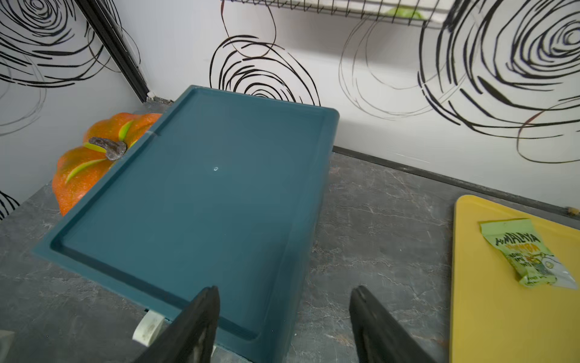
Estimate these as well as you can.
Only counting the approach direction, the yellow tray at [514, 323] is forward of the fingertip plane by 11.1 cm.
Ignoring sideways offset, the orange pumpkin is ahead of the fingertips along the gripper's axis by 23.5 cm.
The side-to-side move that centers the gripper on the yellow tray is 32.2 cm to the right.
The sideways correction needed to align the end effector with the orange pumpkin is 31.9 cm to the left.
In my own camera frame, to point at the yellow tray I have to go down.
